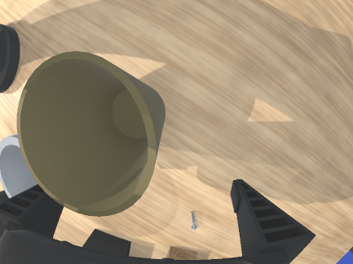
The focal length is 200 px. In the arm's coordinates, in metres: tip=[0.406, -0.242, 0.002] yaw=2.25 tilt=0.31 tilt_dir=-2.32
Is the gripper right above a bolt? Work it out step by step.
Bolt: pixel (193, 221)
Where the gripper would land: (163, 150)
Offset right in the picture ≈ 0.027 m
Offset up in the picture ≈ -0.075 m
Picture right, in the arm's axes = (cos(yaw), sin(yaw)) = (cos(2.25), sin(2.25)) = (-0.628, 0.778)
Picture up, in the arm's axes = (-sin(yaw), cos(yaw)) = (-0.778, -0.628)
Move = offset right × picture right + offset up × picture up = 0.027 × (-0.628, 0.778) + (-0.075) × (-0.778, -0.628) = (0.041, 0.068) m
Target = tip + move = (0.406, -0.242) + (0.041, 0.068) = (0.447, -0.174) m
Length of the move = √(0.041² + 0.068²) = 0.079 m
Lined up (within 0.02 m)? 0.079 ≥ 0.02, so no
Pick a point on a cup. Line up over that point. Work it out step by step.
Cup: pixel (89, 133)
Where the gripper would land: (163, 150)
Offset right in the picture ≈ -0.048 m
Offset up in the picture ≈ 0.023 m
Picture right, in the arm's axes = (cos(yaw), sin(yaw)) = (cos(2.25), sin(2.25)) = (-0.628, 0.778)
Picture up, in the arm's axes = (-sin(yaw), cos(yaw)) = (-0.778, -0.628)
Move = offset right × picture right + offset up × picture up = -0.048 × (-0.628, 0.778) + 0.023 × (-0.778, -0.628) = (0.012, -0.052) m
Target = tip + move = (0.406, -0.242) + (0.012, -0.052) = (0.418, -0.294) m
Length of the move = √(0.012² + (-0.052)²) = 0.053 m
Lined up before moving (within 0.02 m)? 0.053 ≥ 0.02, so no
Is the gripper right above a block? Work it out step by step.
Block: pixel (108, 243)
Where the gripper would land: (163, 150)
Offset right in the picture ≈ -0.066 m
Offset up in the picture ≈ -0.112 m
Picture right, in the arm's axes = (cos(yaw), sin(yaw)) = (cos(2.25), sin(2.25)) = (-0.628, 0.778)
Picture up, in the arm's axes = (-sin(yaw), cos(yaw)) = (-0.778, -0.628)
Move = offset right × picture right + offset up × picture up = -0.066 × (-0.628, 0.778) + (-0.112) × (-0.778, -0.628) = (0.129, 0.019) m
Target = tip + move = (0.406, -0.242) + (0.129, 0.019) = (0.535, -0.223) m
Length of the move = √(0.129² + 0.019²) = 0.130 m
Lined up (within 0.02 m)? 0.130 ≥ 0.02, so no
